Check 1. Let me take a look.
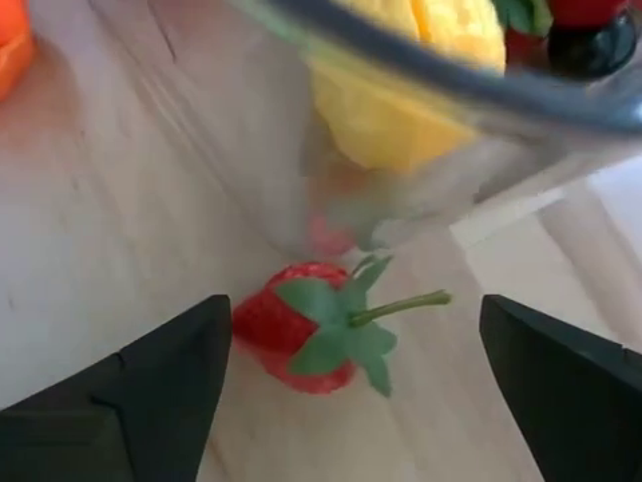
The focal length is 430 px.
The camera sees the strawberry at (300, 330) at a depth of 9.4 centimetres.
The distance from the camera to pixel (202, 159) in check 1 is 13.0 centimetres.
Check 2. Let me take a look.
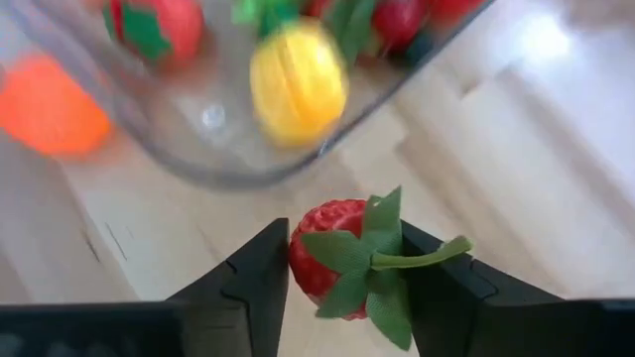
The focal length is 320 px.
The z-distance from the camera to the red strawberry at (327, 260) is 8.6 centimetres.
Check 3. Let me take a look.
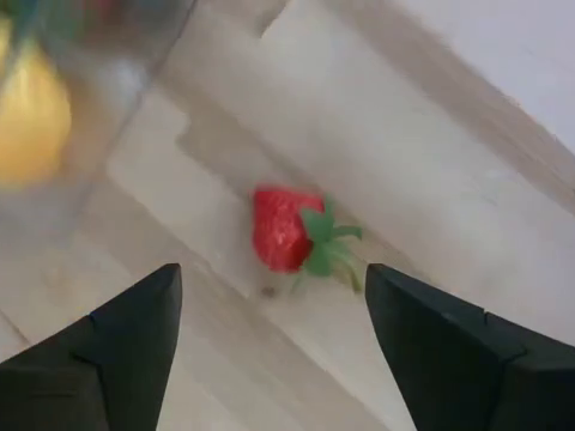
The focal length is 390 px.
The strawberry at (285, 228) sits 14.4 centimetres from the camera.
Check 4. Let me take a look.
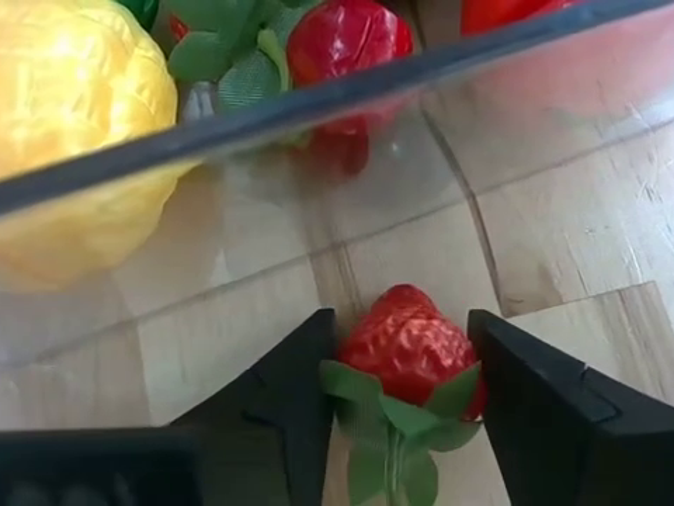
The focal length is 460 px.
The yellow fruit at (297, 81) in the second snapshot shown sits 14.1 centimetres from the camera.
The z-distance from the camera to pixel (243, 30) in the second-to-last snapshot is 16.2 centimetres.
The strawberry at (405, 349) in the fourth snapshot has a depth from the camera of 8.6 centimetres.
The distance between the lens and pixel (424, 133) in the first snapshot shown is 10.1 centimetres.
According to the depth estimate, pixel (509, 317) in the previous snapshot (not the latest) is 16.8 centimetres from the camera.
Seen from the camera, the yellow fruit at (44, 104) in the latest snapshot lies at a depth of 7.5 centimetres.
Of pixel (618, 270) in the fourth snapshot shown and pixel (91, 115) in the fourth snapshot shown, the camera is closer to pixel (91, 115) in the fourth snapshot shown.
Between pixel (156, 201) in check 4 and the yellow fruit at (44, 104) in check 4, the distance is 2.4 centimetres.
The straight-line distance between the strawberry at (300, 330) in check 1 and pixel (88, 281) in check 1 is 6.3 centimetres.
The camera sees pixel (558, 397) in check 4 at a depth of 6.4 centimetres.
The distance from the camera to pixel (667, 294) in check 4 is 11.4 centimetres.
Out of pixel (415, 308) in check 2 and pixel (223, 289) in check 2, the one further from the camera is pixel (415, 308) in check 2.
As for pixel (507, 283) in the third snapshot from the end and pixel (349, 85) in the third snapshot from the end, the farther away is pixel (349, 85) in the third snapshot from the end.
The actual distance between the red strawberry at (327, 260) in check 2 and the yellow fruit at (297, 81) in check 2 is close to 8.6 centimetres.
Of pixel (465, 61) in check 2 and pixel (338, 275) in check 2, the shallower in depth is pixel (338, 275) in check 2.
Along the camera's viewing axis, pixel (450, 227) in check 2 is 18.1 centimetres out.
